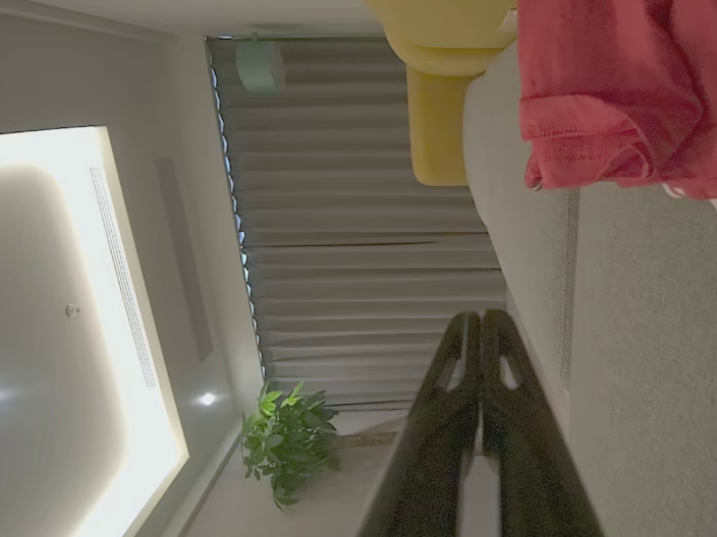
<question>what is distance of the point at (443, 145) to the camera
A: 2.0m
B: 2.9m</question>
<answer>B</answer>
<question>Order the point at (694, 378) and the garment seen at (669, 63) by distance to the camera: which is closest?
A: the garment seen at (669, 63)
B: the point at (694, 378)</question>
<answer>A</answer>
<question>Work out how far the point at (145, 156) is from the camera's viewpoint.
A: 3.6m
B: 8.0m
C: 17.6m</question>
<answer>A</answer>
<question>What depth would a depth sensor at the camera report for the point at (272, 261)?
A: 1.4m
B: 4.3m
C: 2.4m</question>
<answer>B</answer>
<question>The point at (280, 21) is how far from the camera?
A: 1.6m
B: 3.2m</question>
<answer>B</answer>
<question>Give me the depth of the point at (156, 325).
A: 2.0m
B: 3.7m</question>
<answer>B</answer>
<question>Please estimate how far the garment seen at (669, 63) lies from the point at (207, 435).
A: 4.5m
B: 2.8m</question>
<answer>A</answer>
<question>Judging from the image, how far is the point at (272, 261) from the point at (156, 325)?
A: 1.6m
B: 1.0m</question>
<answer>B</answer>
